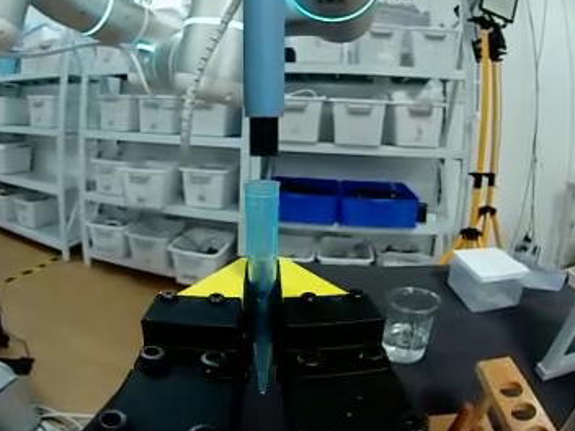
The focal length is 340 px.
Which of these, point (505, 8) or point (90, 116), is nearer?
point (505, 8)

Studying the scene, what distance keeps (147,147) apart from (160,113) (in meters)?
0.58

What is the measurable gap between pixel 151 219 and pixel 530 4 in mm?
3340

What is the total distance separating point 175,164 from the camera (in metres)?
1.99

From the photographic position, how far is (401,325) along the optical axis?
38.0 centimetres

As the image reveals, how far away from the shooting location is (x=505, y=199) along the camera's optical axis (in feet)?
7.20

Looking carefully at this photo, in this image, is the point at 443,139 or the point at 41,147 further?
the point at 41,147

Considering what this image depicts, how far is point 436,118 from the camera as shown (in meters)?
1.60

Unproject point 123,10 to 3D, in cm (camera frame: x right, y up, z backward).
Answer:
(-28.8, 34.4, -47.1)

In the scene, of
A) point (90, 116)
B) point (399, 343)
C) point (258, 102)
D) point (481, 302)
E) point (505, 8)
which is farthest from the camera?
point (90, 116)

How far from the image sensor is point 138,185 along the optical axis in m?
1.85

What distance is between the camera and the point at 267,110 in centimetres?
8.2

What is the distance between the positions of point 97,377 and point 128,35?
1328 millimetres

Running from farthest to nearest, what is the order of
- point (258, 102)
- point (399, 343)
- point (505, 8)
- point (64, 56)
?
point (64, 56) > point (505, 8) > point (399, 343) > point (258, 102)

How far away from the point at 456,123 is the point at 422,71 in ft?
1.94

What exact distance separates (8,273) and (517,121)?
3.71 m

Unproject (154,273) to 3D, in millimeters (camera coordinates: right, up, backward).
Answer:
(-884, -425, -2207)

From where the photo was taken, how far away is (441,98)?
1516 millimetres

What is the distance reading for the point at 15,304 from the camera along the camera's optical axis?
1.47 metres

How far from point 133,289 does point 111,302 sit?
202 mm

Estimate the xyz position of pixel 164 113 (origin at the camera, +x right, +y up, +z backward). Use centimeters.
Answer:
(-73.3, 58.7, -188.5)

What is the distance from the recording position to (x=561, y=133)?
202.3 cm

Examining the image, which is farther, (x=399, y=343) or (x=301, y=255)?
(x=301, y=255)
